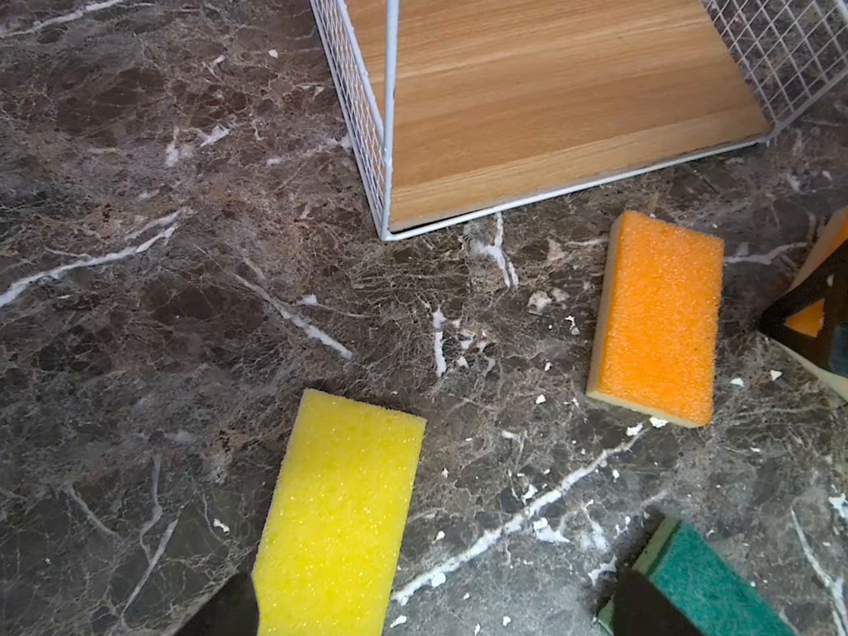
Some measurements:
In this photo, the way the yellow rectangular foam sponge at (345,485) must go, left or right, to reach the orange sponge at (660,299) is right.
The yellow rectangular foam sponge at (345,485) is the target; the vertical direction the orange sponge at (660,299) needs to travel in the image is down.
